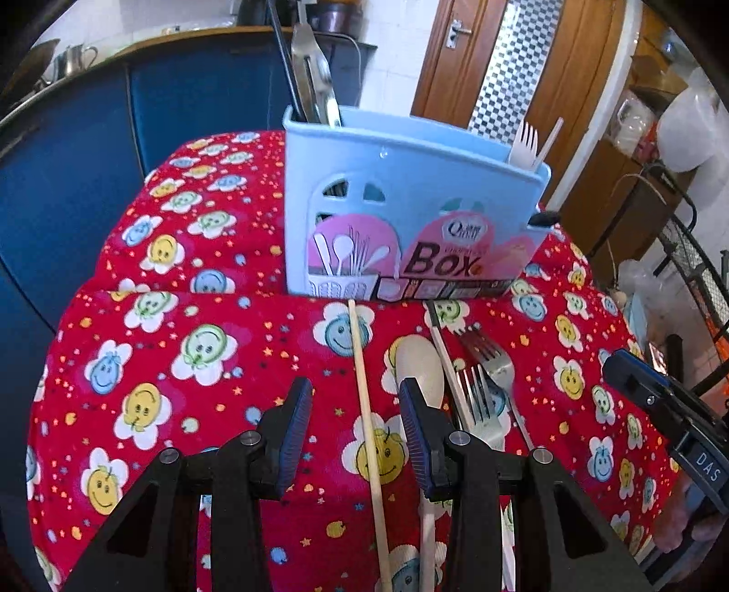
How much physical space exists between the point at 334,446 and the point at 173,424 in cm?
8.7

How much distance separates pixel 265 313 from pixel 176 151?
1.112 ft

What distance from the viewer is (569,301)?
0.732ft

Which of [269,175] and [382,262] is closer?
[382,262]

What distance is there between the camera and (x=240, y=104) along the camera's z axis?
1.920 feet

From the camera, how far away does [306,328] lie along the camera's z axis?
0.547 feet

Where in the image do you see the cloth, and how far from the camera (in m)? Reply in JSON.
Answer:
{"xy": [182, 345], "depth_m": 0.144}

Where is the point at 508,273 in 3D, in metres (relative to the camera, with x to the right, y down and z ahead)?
(0.116, -0.030, 0.196)

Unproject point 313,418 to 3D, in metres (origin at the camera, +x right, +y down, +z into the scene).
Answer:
(-0.023, 0.055, 0.137)

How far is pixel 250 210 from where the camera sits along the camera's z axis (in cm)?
22.6

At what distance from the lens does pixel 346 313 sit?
0.179 metres

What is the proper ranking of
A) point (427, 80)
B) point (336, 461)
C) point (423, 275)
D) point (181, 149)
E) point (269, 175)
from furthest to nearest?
point (427, 80) → point (181, 149) → point (269, 175) → point (423, 275) → point (336, 461)

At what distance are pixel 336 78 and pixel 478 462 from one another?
1.353 meters

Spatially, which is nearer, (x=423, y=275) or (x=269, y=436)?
(x=269, y=436)

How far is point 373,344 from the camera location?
6.60 inches

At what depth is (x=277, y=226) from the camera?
0.219 metres

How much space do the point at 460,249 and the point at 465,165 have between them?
0.057 m

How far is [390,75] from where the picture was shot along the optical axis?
1063 millimetres
